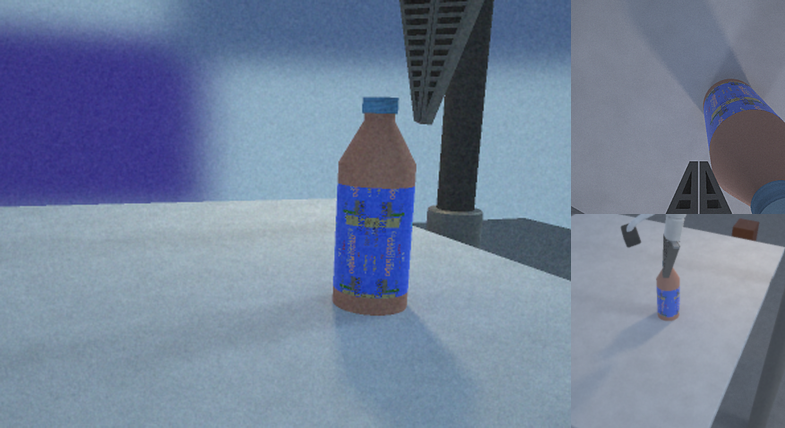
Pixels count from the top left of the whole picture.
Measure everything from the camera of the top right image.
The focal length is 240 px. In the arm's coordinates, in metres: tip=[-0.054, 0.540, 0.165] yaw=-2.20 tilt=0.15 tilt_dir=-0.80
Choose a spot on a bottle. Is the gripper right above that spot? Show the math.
Bottle: at (757, 162)
Where the gripper would land: (694, 92)
Offset right in the image: about 0.035 m
Offset up in the image: about 0.001 m
Image right, in the arm's axes = (cos(yaw), sin(yaw)) = (cos(-2.20), sin(-2.20)) = (-0.589, -0.808)
Image up, in the arm's axes = (-sin(yaw), cos(yaw)) = (0.808, -0.589)
Move = offset right * image right + offset up * image up = 0.035 * (-0.589, -0.808) + 0.001 * (0.808, -0.589) = (-0.020, -0.029) m
New position = tip + move = (-0.054, 0.540) + (-0.020, -0.029) = (-0.074, 0.511) m
Distance to move = sqrt((-0.020)^2 + (-0.029)^2) = 0.035 m
Lined up (within 0.02 m)? 0.035 >= 0.02, so no
